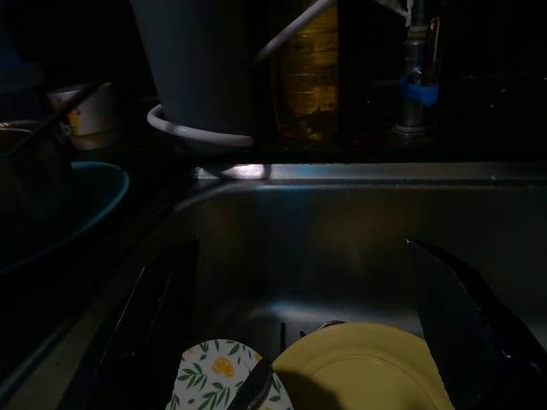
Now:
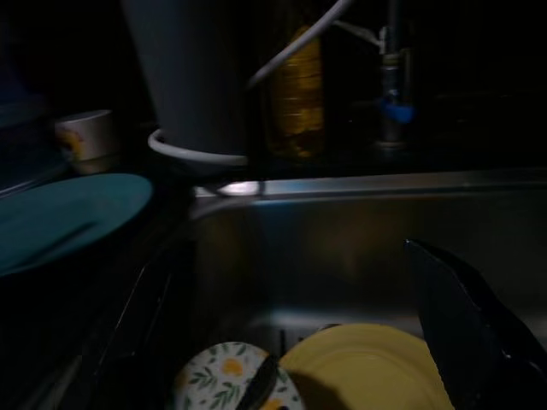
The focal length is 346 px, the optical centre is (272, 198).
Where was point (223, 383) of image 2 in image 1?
[213, 384]
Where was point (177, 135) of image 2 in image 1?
[177, 111]
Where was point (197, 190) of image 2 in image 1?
[198, 171]
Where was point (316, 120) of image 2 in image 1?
[330, 100]
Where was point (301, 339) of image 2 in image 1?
[302, 334]
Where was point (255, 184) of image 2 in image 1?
[261, 167]
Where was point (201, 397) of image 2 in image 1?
[190, 396]
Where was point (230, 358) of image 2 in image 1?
[221, 357]
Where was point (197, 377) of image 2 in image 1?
[187, 374]
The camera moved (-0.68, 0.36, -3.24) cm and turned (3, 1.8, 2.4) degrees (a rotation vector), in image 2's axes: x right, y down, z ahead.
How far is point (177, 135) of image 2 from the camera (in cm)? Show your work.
Same point in image 1: (177, 111)
Lens distortion: small
With the camera's turn undone = (177, 111) rotated by (-3, -1.8, -2.4) degrees = (163, 134)
Disparity in x = 163 − 177 = -14 px
Pixels from centre = 163 − 272 = -109 px
Depth = (focal length × move right − pixels from centre × move ahead) / disparity = (346 × (-0.68) − (-109) × (-3.24)) / (-14) = (-235.28 − 353.16) / (-14) = -588.44 / (-14) = 42.0 cm
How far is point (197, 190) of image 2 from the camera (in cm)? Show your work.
Same point in image 1: (198, 171)
Lens distortion: small
With the camera's turn undone = (198, 171) rotated by (-3, -1.8, -2.4) degrees = (186, 192)
Disparity in x = 186 − 197 = -11 px
Pixels from centre = 186 − 272 = -86 px
Depth = (focal length × move right − pixels from centre × move ahead) / disparity = (346 × (-0.68) − (-86) × (-3.24)) / (-11) = (-235.28 − 278.64) / (-11) = -513.92 / (-11) = 46.7 cm
